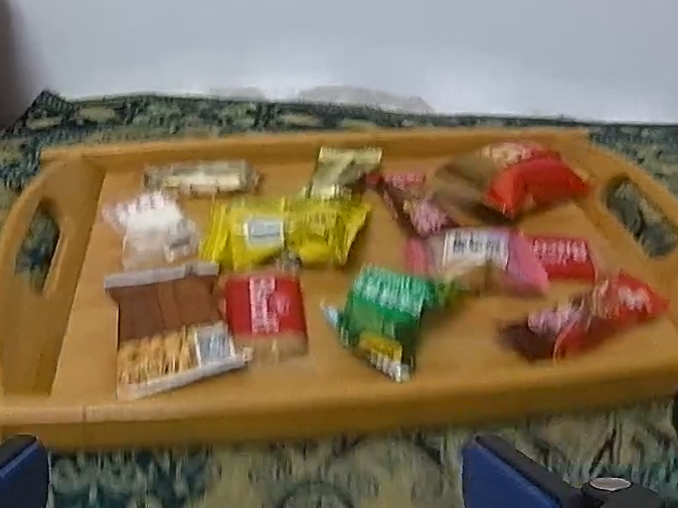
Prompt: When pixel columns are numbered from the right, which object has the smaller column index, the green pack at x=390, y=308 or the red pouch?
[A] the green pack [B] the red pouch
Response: B

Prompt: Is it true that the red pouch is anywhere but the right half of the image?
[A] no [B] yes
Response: A

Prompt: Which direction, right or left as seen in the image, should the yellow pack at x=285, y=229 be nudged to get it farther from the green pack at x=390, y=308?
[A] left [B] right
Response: A

